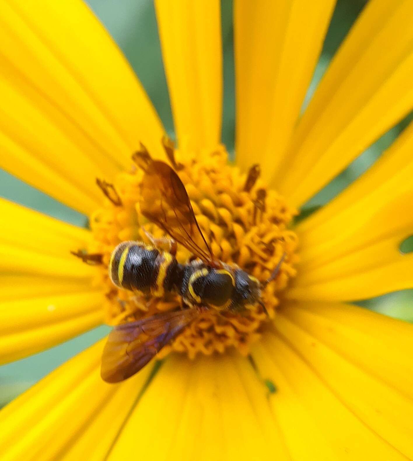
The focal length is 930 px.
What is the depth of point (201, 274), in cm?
6.8
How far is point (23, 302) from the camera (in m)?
0.074
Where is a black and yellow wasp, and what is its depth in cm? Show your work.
Position in the image: (169, 277)
Edge pixels: (129, 376), (176, 174)
Apparent size = √((176 − 129)² + (376 − 174)²) = 207 px
True size ≈ 1.5 cm
Depth = focal length × true size ÷ apparent size = 930 × 1.5 ÷ 207 = 6.7 cm
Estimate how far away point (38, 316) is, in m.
0.074
